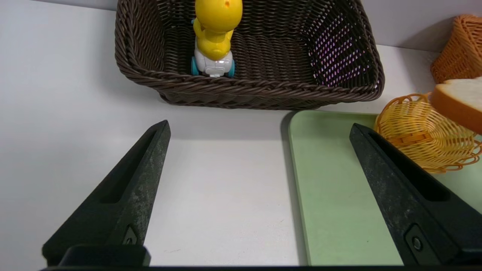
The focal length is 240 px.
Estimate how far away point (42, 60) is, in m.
0.315
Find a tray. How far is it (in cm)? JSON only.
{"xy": [339, 188], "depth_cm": 32.6}
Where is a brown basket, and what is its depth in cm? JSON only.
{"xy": [263, 93], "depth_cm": 24.3}
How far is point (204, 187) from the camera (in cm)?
29.2
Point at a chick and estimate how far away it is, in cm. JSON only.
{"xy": [215, 34], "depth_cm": 28.4}
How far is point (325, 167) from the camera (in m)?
0.334
